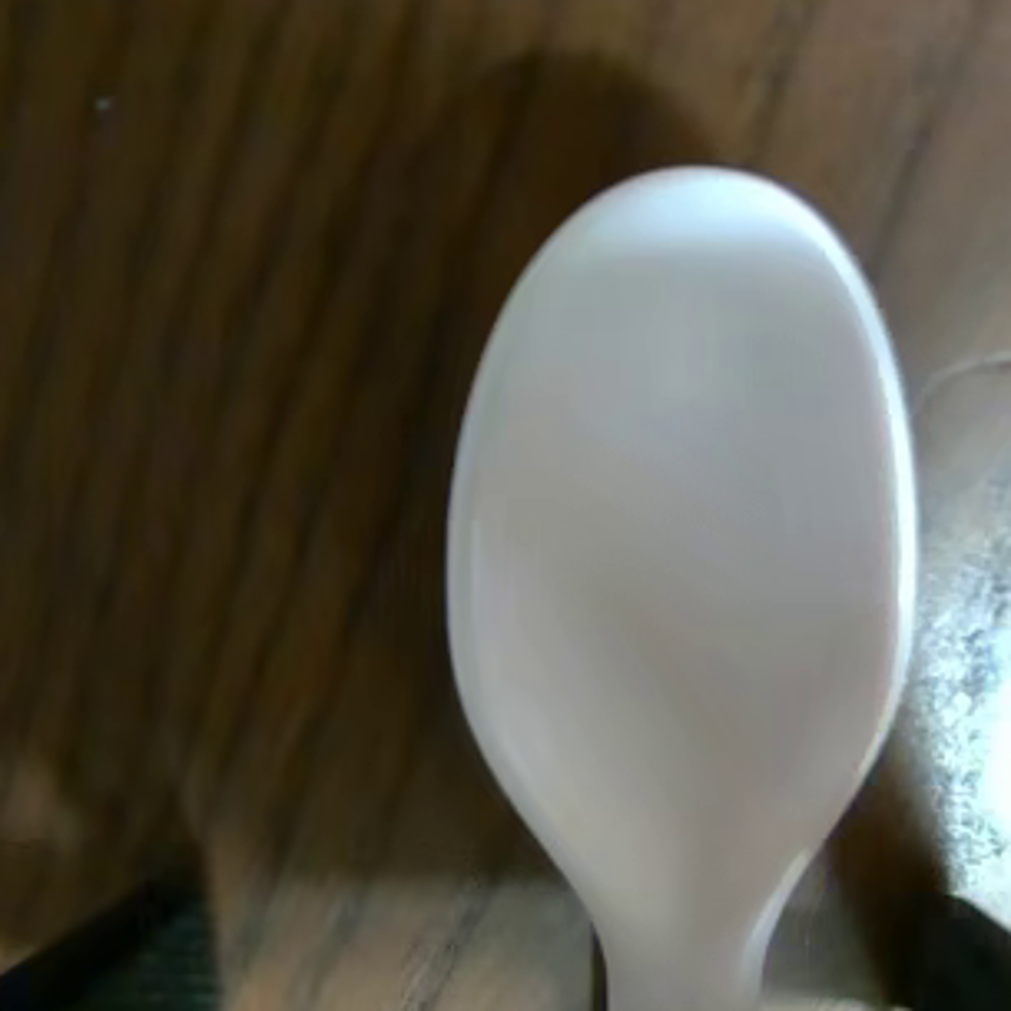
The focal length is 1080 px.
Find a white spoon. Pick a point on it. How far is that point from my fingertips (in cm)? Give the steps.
Where the fingertips would meet: at (548, 977), depth ≈ 9.5 cm
White spoon: at (681, 492), depth ≈ 7.4 cm
Forward = object depth - fingertip depth = 7.4 - 9.5 = -2.1 cm
Right of the fingertips ≈ 0.9 cm
Down from the fingertips ≈ -4.1 cm
Straight-line distance = √(forward² + right² + down²) = √((-2.1)² + 0.9² + (-4.1)²) = 4.7 cm
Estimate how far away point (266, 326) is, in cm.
7.9
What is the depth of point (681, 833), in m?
0.08
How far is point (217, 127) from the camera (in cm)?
7.4
